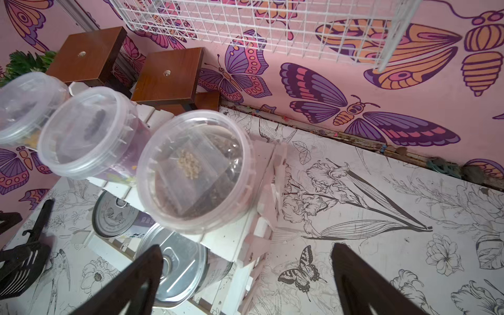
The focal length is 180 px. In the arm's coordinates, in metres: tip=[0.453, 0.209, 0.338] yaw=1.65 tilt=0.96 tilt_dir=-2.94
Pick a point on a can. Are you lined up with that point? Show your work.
Can: pixel (195, 268)
Where the gripper would land if it went straight down: (261, 255)
Gap right in the picture: about -0.063 m
Gap up in the picture: about -0.011 m
Picture right, in the arm's axes = (cos(yaw), sin(yaw)) = (cos(1.65), sin(1.65)) = (-0.079, 0.997)
Picture up, in the arm's axes = (-sin(yaw), cos(yaw)) = (-0.997, -0.079)
Move = gap right * picture right + gap up * picture up = -0.063 * (-0.079, 0.997) + (-0.011) * (-0.997, -0.079) = (0.016, -0.062) m
Goal = tip + move = (0.453, 0.209) + (0.016, -0.062) = (0.469, 0.147) m
Length of the move = sqrt(0.016^2 + (-0.062)^2) = 0.064 m
Lined up (within 0.02 m)? 0.064 >= 0.02, so no
